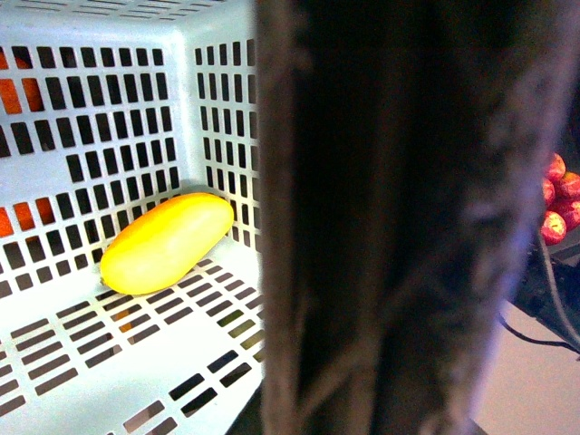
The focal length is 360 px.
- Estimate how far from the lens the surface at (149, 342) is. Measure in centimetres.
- ~26.4 centimetres
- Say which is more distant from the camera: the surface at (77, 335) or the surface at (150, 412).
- The surface at (77, 335)
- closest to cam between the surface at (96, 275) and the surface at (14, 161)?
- The surface at (14, 161)
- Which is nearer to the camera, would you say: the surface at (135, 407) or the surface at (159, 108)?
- The surface at (135, 407)
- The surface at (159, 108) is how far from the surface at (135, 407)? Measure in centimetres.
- ~22.5 centimetres
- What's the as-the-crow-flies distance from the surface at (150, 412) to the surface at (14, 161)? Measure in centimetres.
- ~18.9 centimetres
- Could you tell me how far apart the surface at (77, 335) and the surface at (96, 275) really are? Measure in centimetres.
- ~5.1 centimetres
